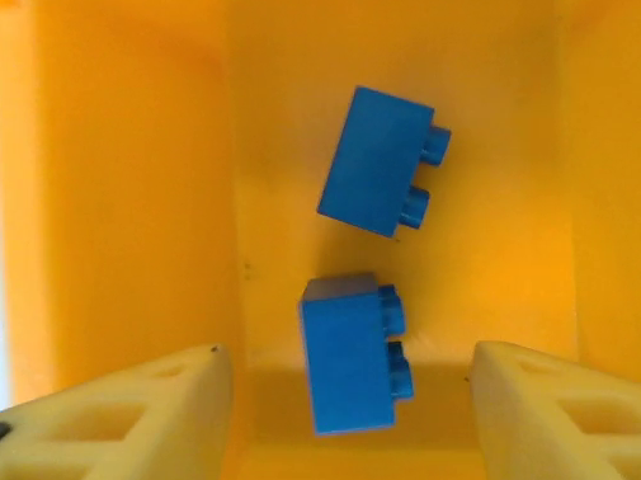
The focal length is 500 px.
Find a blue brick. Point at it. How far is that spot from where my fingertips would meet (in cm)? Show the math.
Where the fingertips would meet: at (350, 368), depth ≈ 9.3 cm
Blue brick: at (391, 135), depth ≈ 11.4 cm
Forward = object depth − fingertip depth = 11.4 − 9.3 = 2.1 cm
Right of the fingertips ≈ 1.0 cm
Down from the fingertips ≈ -4.5 cm
Straight-line distance = √(forward² + right² + down²) = √(2.1² + 1.0² + (-4.5)²) = 5.1 cm
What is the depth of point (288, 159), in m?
0.149
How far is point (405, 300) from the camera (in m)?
0.146
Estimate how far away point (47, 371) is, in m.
0.080
